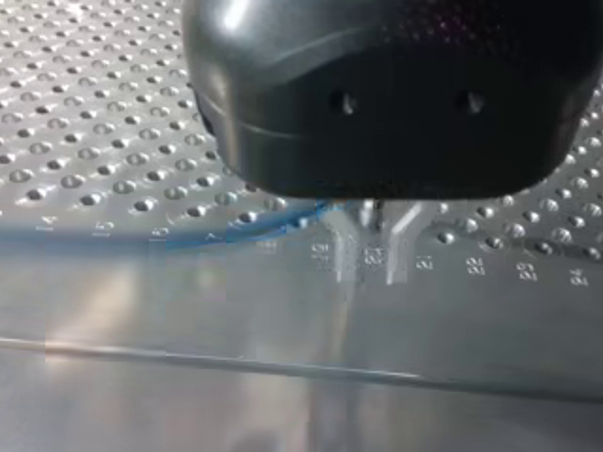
What's the range from the camera to the perforated metal worktop near x=66, y=142? (in inches) Round it. Number only. -> 10
camera to the point at x=326, y=336 distance pls
(in inches) Round it. Number only. -> 7
Can you tell me which is farther away, the point at x=257, y=198 or the point at x=144, y=59? -> point at x=144, y=59
